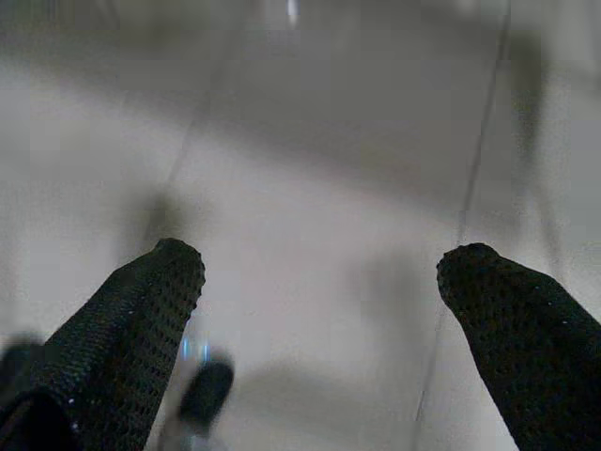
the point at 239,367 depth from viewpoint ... 58.7 cm
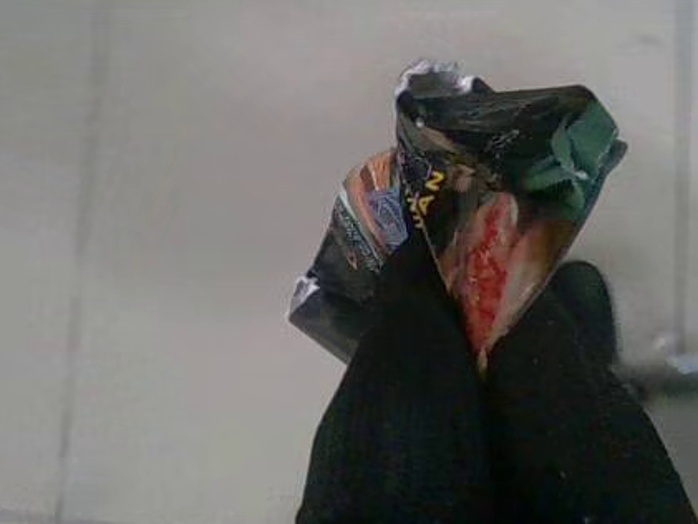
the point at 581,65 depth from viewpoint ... 58.5 cm
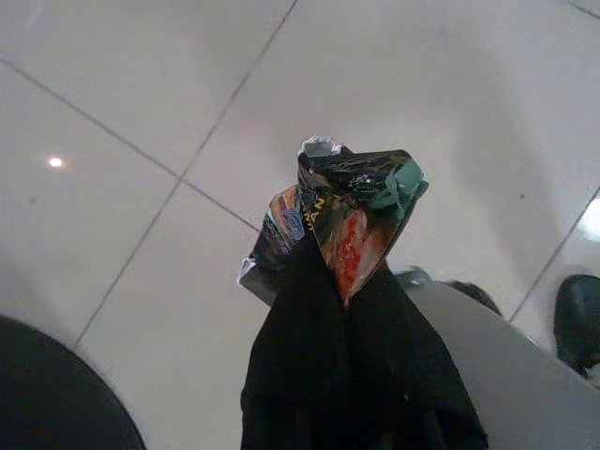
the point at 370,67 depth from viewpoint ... 57.7 cm
